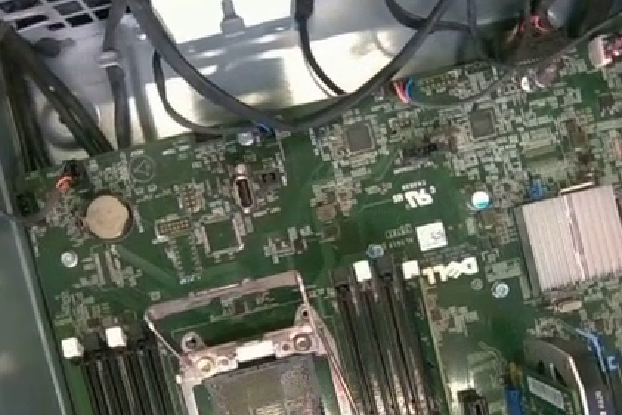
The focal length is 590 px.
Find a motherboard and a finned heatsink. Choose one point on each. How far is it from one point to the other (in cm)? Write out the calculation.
Motherboard: pixel (479, 271), depth ≈ 28.2 cm
Finned heatsink: pixel (571, 231), depth ≈ 27.1 cm
Gap in the image plane ≈ 4.4 cm
Depth gap = 28.2 - 27.1 = 1.1 cm
Distance = sqrt(gap in the image plane^2 + depth gap^2) = sqrt(4.4^2 + 1.1^2) = 4.5 cm
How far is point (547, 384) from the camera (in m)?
0.23
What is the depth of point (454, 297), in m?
0.28
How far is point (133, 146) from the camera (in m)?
0.28
